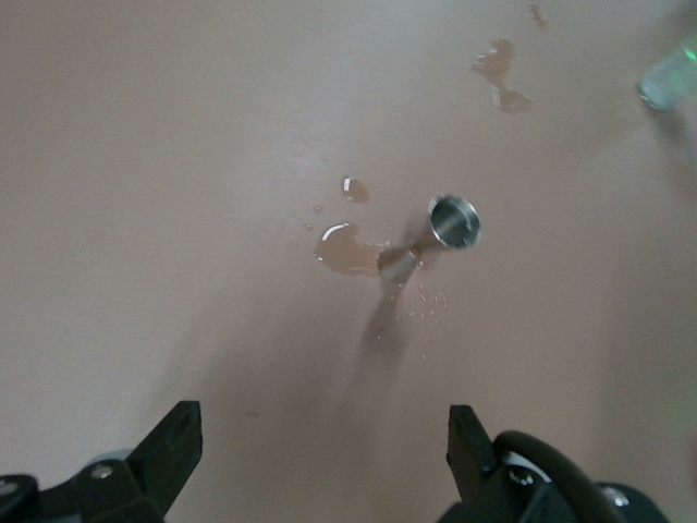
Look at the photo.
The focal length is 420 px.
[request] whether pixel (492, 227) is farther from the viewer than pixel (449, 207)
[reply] Yep.
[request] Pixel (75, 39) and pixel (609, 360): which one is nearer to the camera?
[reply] pixel (75, 39)
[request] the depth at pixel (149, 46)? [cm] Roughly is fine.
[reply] It's about 43 cm away.
